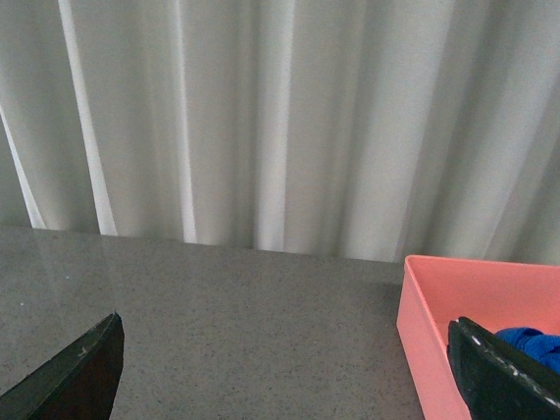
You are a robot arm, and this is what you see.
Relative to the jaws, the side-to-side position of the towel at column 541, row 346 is eleven inches to the right.
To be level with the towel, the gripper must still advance eight inches.
